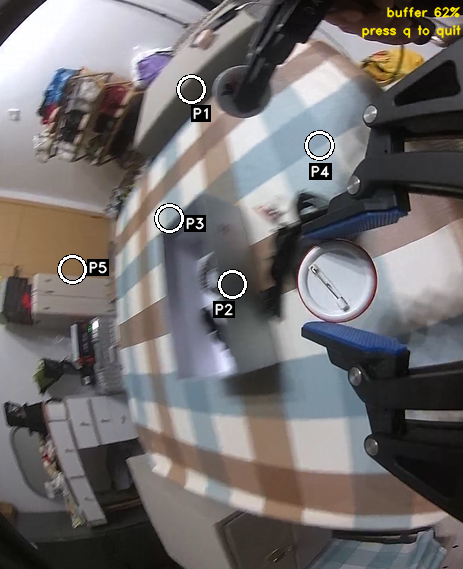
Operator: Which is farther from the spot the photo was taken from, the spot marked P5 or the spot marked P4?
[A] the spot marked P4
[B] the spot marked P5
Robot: [B] the spot marked P5
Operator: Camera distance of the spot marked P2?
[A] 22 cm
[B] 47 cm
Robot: [A] 22 cm
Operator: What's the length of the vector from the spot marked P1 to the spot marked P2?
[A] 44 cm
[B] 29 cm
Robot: [A] 44 cm
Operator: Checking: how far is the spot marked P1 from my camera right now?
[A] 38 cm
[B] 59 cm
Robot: [A] 38 cm
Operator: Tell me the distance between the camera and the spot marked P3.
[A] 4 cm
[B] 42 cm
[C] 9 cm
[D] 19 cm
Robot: [B] 42 cm
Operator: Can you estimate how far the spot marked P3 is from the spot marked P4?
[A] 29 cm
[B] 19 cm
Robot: [A] 29 cm
